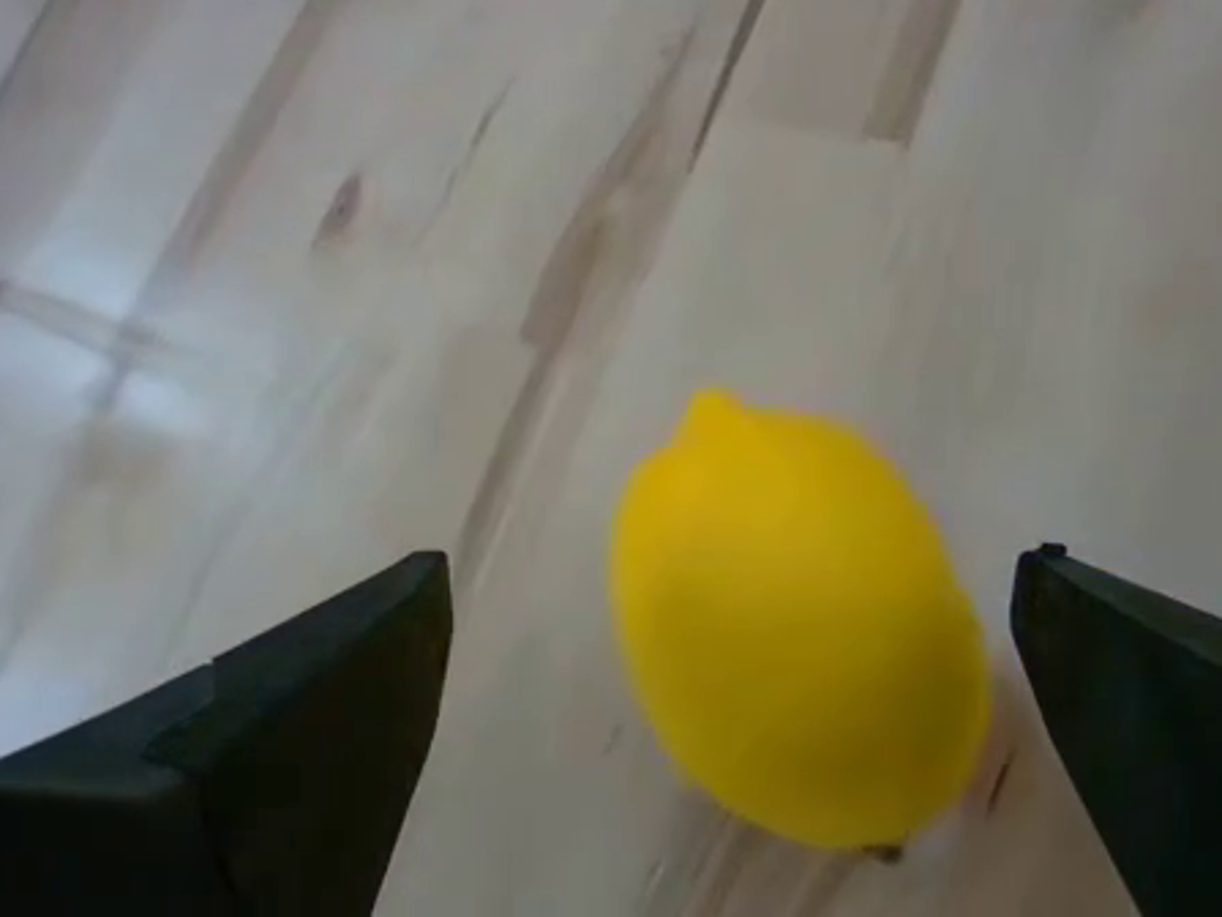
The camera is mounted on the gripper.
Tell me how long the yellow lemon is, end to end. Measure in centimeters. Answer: 6.8
